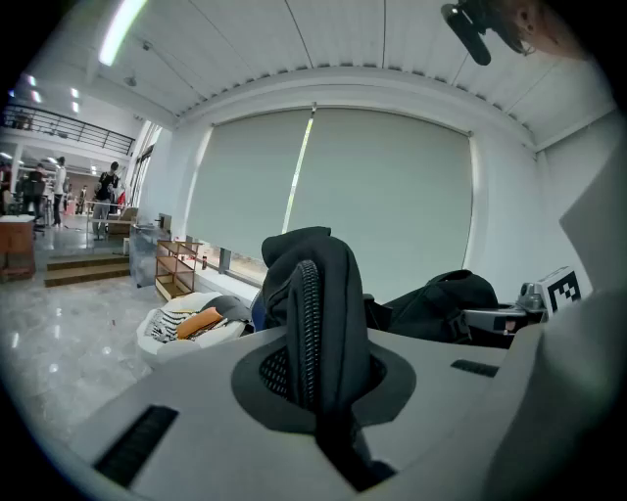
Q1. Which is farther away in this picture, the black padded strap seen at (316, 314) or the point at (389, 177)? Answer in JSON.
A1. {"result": "point at (389, 177)"}

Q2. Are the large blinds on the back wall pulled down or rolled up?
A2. Pulled down

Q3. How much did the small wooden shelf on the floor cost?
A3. The photo can't show what the shelf cost.

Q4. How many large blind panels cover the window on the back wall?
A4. Two

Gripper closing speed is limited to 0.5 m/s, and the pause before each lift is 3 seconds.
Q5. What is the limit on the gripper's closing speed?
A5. The gripper's closing speed is limited to 0.5 m/s.

